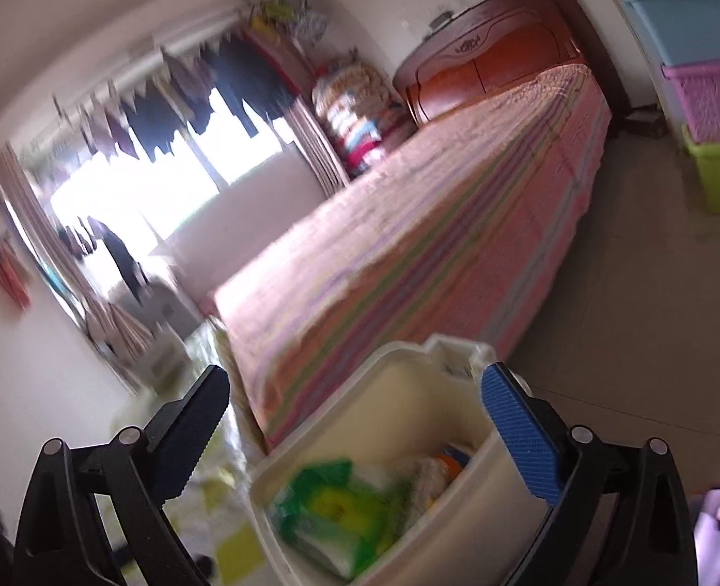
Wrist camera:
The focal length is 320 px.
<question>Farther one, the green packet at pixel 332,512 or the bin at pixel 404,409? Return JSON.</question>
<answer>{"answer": "bin"}</answer>
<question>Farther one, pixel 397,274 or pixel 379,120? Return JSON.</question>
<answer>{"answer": "pixel 379,120"}</answer>
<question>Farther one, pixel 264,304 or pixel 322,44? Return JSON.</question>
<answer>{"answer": "pixel 322,44"}</answer>
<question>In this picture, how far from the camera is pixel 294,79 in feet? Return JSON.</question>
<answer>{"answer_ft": 7.9}</answer>
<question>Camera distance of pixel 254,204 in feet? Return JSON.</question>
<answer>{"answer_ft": 9.3}</answer>
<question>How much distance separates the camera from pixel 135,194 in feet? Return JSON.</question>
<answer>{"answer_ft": 7.4}</answer>
